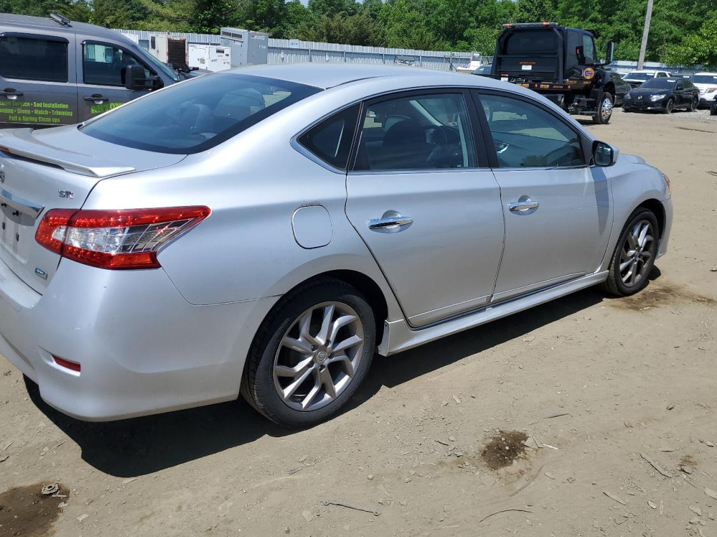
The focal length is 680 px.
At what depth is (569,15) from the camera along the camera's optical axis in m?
59.3

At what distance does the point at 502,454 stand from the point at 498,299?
3.62 feet

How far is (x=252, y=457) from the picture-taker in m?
3.06

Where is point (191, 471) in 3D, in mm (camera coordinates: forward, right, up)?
(2955, -717, -874)

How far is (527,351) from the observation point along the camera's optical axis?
429 centimetres

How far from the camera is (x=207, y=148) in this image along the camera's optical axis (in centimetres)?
288

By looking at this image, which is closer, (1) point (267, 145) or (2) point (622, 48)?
(1) point (267, 145)

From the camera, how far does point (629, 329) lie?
472 centimetres

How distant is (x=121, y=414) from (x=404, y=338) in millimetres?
1469

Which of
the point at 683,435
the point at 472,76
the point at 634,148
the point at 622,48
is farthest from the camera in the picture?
the point at 622,48

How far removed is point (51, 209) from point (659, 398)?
10.5 ft

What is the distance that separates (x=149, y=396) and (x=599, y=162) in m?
3.26

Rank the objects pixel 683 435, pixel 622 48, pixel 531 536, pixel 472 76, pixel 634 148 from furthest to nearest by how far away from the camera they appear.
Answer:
pixel 622 48, pixel 634 148, pixel 472 76, pixel 683 435, pixel 531 536

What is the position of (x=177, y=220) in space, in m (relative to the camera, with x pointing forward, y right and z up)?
(2.60, -0.69, 0.18)

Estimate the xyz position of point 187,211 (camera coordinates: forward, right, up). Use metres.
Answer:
(2.62, -0.66, 0.22)

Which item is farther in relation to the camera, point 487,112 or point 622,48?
point 622,48

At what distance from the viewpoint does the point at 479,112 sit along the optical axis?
3.86 metres

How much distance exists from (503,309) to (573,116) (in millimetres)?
20050

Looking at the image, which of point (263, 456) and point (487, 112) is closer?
point (263, 456)

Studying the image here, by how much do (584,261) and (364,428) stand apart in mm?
2130

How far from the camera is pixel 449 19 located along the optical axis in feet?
260

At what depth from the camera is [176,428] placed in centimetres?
328

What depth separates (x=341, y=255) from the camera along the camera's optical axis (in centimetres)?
304
